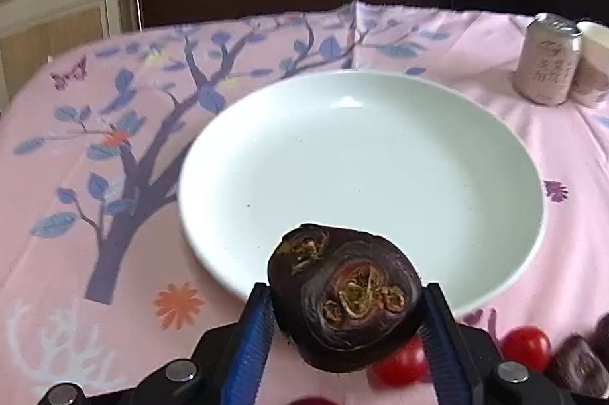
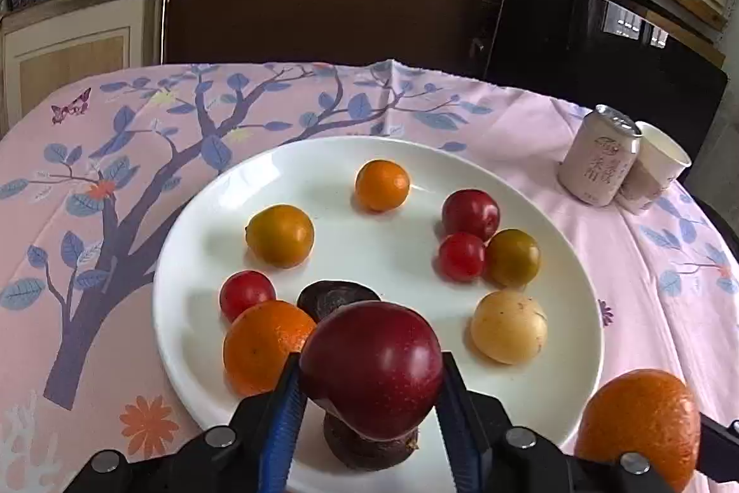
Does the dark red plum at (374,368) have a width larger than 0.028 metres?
yes
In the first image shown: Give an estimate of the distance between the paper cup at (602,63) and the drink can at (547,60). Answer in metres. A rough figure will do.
0.07
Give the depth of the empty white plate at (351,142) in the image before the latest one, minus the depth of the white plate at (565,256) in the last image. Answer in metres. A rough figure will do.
0.10
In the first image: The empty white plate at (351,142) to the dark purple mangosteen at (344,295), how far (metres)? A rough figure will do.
0.24
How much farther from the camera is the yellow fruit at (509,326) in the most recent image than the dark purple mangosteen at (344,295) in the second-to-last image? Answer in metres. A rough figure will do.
0.09
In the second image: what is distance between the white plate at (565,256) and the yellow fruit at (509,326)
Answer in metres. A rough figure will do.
0.09
